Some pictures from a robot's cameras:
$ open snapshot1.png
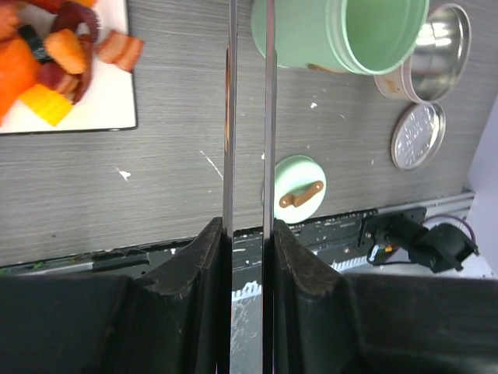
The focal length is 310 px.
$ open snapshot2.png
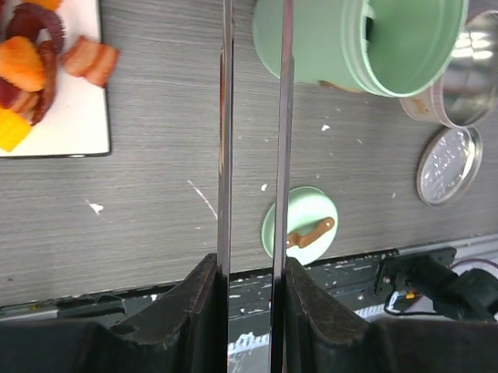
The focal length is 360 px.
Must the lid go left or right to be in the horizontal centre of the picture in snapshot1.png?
left
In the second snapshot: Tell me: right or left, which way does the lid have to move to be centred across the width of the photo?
left
